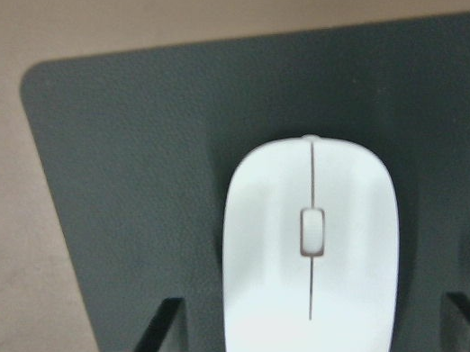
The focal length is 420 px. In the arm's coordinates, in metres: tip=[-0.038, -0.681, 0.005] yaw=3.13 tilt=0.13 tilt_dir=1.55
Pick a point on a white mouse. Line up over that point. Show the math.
White mouse: pixel (311, 248)
Where the gripper would land: (310, 303)
Offset right in the image ≈ 0.000 m
Offset up in the image ≈ 0.027 m
Image right, in the arm's axes = (cos(yaw), sin(yaw)) = (cos(3.13), sin(3.13)) = (-1.000, 0.012)
Image up, in the arm's axes = (-sin(yaw), cos(yaw)) = (-0.012, -1.000)
Move = offset right * image right + offset up * image up = 0.000 * (-1.000, 0.012) + 0.027 * (-0.012, -1.000) = (0.000, -0.027) m
New position = tip + move = (-0.038, -0.681) + (0.000, -0.027) = (-0.038, -0.708) m
Distance to move = sqrt(0.000^2 + (-0.027)^2) = 0.027 m
Already lined up (within 0.02 m)? 0.027 >= 0.02, so no
